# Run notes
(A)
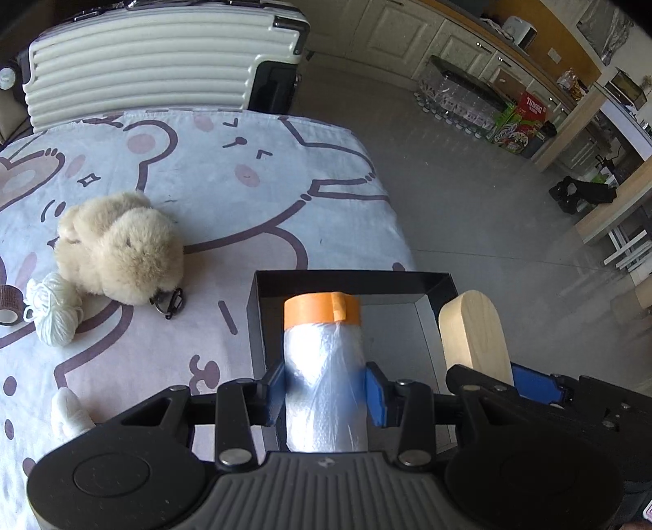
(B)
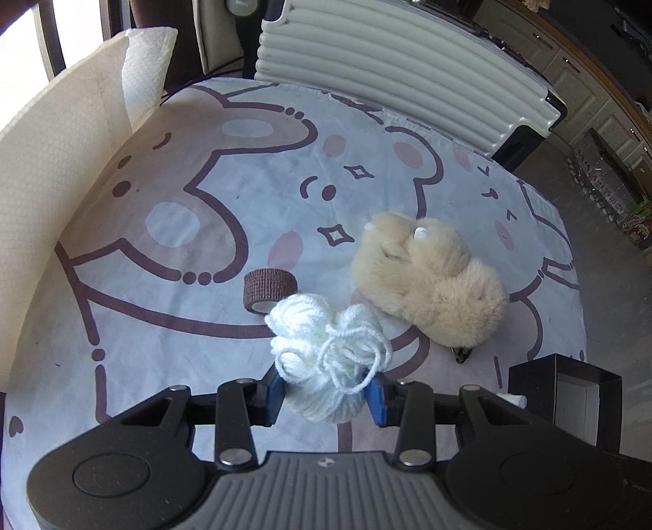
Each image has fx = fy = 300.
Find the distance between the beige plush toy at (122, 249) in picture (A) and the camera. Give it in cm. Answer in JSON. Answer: {"value_cm": 19.5}
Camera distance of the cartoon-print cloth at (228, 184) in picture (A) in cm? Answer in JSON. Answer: {"value_cm": 33.6}
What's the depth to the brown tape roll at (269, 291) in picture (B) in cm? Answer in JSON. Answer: {"value_cm": 21.7}
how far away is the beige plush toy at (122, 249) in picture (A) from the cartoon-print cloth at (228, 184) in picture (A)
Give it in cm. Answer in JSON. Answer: {"value_cm": 17.7}
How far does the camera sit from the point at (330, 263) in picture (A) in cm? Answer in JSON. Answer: {"value_cm": 32.6}
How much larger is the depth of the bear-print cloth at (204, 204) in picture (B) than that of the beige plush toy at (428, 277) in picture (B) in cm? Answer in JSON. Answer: {"value_cm": 4.2}
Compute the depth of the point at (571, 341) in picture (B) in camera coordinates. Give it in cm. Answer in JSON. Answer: {"value_cm": 33.4}
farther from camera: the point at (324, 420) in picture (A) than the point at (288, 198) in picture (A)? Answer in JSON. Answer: {"value": false}
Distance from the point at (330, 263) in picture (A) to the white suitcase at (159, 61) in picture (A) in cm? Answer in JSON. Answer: {"value_cm": 40.3}
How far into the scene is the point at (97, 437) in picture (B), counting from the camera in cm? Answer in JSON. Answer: {"value_cm": 5.6}
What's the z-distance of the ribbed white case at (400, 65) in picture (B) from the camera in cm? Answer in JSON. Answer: {"value_cm": 32.1}
